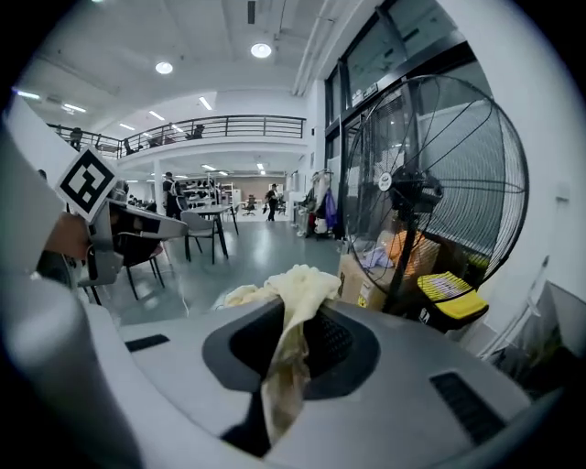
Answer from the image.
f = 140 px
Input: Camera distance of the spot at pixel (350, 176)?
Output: Roughly 8.0 feet.
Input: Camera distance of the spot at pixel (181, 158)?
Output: Roughly 12.2 feet.
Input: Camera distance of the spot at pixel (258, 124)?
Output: Roughly 12.7 feet.
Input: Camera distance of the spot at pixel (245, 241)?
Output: Roughly 9.1 feet.
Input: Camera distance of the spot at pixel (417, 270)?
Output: Roughly 2.6 feet.
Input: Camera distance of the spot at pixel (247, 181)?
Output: Roughly 17.3 feet.
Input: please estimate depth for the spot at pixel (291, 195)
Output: Roughly 15.2 feet.
